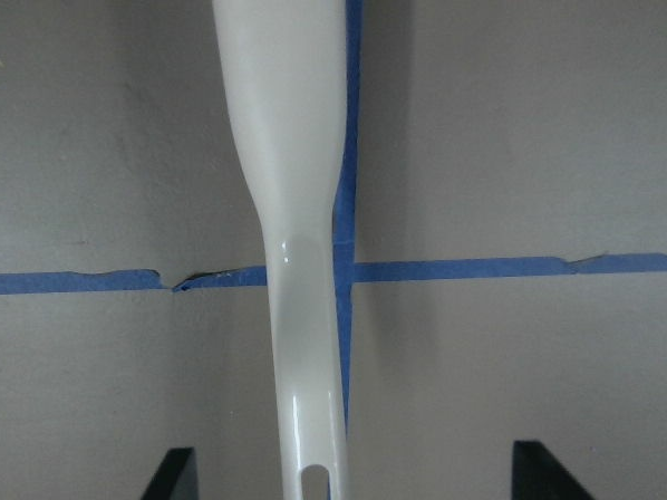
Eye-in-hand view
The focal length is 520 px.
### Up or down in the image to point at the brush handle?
up

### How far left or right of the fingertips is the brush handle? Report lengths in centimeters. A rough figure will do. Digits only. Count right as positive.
-2

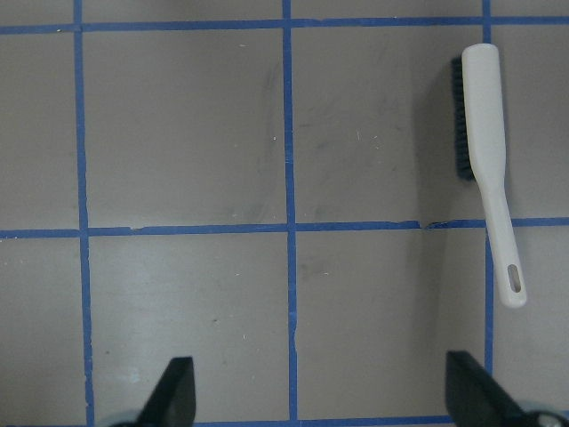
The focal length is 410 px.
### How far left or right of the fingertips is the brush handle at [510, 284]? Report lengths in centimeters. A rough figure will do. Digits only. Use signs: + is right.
21

